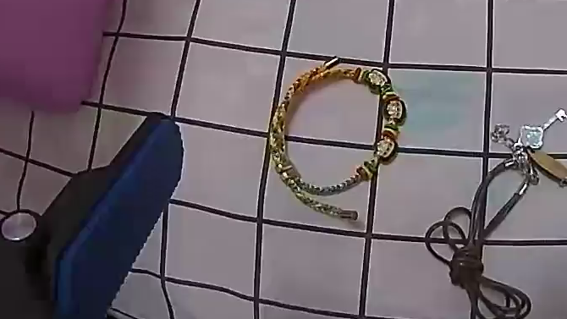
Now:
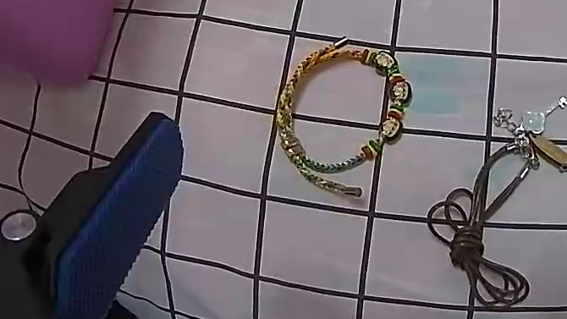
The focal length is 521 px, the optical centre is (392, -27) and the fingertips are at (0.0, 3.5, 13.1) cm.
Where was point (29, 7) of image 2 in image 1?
[14, 39]
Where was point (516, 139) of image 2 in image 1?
[514, 154]
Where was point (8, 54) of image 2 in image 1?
out of view
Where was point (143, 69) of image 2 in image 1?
[134, 94]
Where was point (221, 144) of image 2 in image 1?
[215, 169]
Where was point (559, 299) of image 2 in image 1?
[562, 314]
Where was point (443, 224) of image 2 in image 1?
[442, 244]
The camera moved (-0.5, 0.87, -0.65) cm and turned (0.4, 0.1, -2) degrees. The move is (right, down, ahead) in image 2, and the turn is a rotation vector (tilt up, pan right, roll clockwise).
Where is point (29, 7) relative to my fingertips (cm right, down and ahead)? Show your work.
In image 1: (14, 39)
Lens distortion: too large to triangulate
Depth ~ 17.5 cm
Right of the camera ~ -14.9 cm
Down from the camera ~ 1.4 cm
Offset = (right, down, depth) - fingertips = (-14.9, 1.4, 17.5) - (0.0, 3.5, 13.1) = (-14.9, -2.1, 4.4) cm
Between the fingers? no
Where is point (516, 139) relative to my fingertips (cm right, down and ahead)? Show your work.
In image 1: (514, 154)
Lens distortion: too large to triangulate
Depth ~ 21.7 cm
Right of the camera ~ 5.5 cm
Down from the camera ~ 7.3 cm
Offset = (right, down, depth) - fingertips = (5.5, 7.3, 21.7) - (0.0, 3.5, 13.1) = (5.5, 3.8, 8.6) cm
Between the fingers? no
